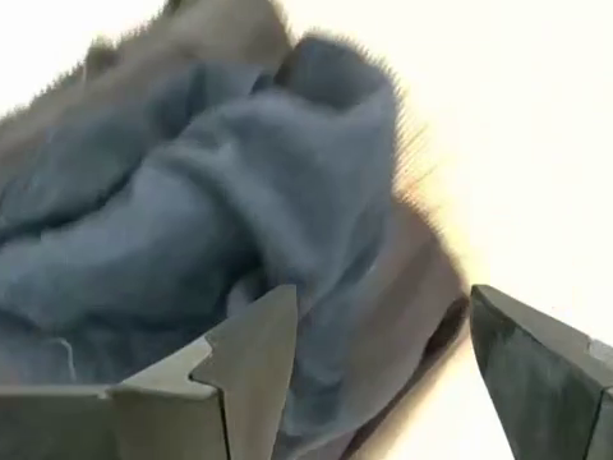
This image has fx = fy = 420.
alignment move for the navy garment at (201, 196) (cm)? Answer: Shift it 6.3 cm to the left and 1.8 cm up.
